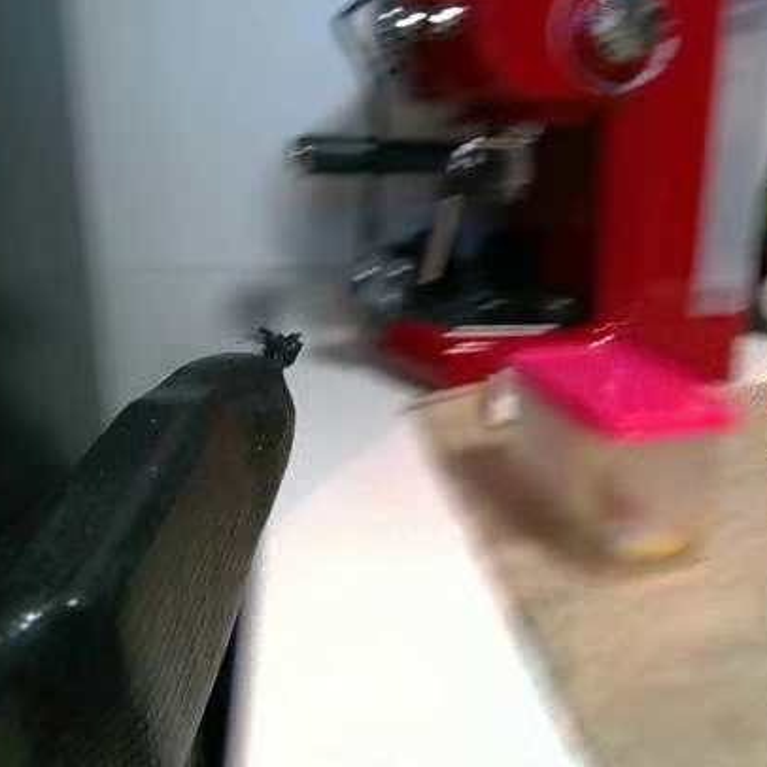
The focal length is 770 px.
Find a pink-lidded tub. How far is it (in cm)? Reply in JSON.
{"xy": [620, 431], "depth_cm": 26.8}
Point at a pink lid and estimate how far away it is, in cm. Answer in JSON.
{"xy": [620, 390], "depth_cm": 30.1}
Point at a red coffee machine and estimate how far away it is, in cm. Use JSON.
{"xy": [603, 72], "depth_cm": 45.4}
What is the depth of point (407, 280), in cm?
50.2
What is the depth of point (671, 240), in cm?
49.3
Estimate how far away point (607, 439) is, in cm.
27.0
